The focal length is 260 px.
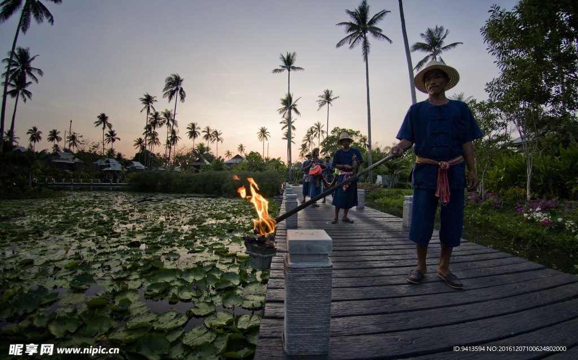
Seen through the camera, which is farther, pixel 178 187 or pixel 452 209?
pixel 178 187

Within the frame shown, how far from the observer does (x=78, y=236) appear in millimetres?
5031

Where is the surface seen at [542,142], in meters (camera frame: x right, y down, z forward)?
(6.96, -1.03, 7.09)

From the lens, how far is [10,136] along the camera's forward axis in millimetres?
24062

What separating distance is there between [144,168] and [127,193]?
31499 mm

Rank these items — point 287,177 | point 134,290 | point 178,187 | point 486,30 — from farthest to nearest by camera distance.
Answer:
point 287,177, point 178,187, point 486,30, point 134,290

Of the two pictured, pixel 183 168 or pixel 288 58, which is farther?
pixel 183 168

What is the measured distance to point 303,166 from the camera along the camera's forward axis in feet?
26.9

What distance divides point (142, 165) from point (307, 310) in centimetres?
5912

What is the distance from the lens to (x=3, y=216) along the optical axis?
23.5 ft

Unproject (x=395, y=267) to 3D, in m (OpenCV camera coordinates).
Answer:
(1.21, 1.00, 2.93)

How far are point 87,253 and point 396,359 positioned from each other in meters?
4.54

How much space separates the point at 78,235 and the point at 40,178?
22.8 metres

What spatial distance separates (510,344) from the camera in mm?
1604

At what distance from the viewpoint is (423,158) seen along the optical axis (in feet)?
7.97

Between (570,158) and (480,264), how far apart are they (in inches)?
262

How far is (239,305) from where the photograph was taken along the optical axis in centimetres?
248

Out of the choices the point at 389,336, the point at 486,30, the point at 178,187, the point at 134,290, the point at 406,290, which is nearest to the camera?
the point at 389,336

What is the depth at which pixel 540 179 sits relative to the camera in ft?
24.9

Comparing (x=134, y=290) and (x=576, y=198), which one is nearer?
(x=134, y=290)

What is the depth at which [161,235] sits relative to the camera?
17.3ft

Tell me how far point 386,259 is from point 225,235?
3.21 metres

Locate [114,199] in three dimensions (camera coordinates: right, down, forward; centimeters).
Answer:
(-878, 98, 1299)
